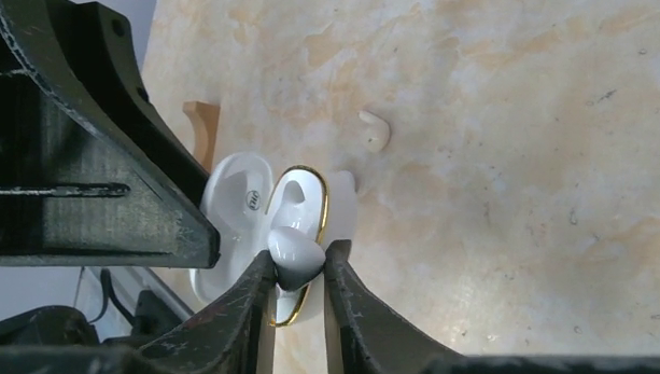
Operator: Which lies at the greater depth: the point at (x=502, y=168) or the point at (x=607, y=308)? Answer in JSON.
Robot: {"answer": "point at (x=502, y=168)"}
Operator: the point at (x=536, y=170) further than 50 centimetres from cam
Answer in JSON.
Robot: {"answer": false}
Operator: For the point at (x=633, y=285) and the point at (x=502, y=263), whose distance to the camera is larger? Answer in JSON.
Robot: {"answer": "point at (x=502, y=263)"}
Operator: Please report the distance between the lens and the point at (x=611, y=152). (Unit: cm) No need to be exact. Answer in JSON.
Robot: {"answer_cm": 19}
